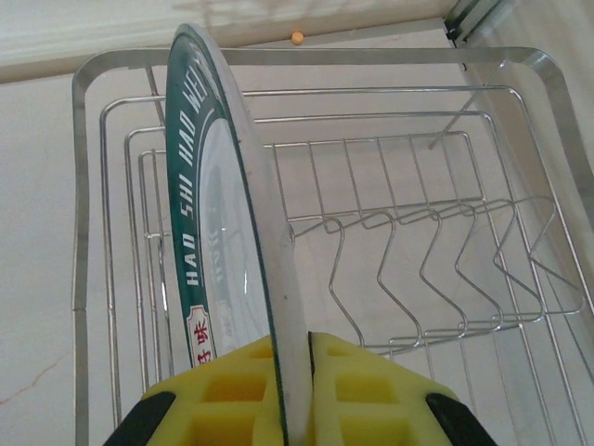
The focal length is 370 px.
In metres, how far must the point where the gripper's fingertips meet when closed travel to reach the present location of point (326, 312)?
0.199

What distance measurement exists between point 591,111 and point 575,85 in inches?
1.12

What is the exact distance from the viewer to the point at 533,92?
0.376 meters

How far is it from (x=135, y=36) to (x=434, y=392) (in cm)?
33.7

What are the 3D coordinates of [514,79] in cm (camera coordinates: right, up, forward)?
(23.7, 15.5, 39.0)

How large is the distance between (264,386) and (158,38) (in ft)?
1.060

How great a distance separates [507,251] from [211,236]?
28.3 centimetres

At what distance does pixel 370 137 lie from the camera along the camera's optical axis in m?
0.333

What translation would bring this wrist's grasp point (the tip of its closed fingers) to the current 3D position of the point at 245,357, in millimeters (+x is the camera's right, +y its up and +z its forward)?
(-12, 5, -16)

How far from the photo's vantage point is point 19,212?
0.262m

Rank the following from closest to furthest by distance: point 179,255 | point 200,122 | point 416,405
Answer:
point 416,405 → point 200,122 → point 179,255

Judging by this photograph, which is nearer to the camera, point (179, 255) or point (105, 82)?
point (179, 255)

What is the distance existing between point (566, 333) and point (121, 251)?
39.0cm

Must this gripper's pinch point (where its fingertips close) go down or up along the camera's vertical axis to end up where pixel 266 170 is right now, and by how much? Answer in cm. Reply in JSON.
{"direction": "up", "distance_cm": 4.3}

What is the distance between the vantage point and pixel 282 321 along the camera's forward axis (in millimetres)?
61

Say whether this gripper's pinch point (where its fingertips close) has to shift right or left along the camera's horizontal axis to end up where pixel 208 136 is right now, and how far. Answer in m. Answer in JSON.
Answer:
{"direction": "left", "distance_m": 0.036}

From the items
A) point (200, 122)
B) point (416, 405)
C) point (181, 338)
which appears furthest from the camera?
point (181, 338)

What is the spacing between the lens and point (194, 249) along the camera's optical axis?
0.661 ft

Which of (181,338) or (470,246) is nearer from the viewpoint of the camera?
(181,338)

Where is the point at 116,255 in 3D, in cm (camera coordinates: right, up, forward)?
(-13.2, -2.4, 26.9)

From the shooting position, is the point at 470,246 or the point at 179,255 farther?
the point at 470,246

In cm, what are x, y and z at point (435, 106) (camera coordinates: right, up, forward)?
(13.9, 11.5, 36.0)

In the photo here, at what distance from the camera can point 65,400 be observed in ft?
0.792

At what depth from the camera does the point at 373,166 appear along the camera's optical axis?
0.329m

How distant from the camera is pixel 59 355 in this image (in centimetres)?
24.7

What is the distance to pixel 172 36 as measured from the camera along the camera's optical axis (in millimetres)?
311
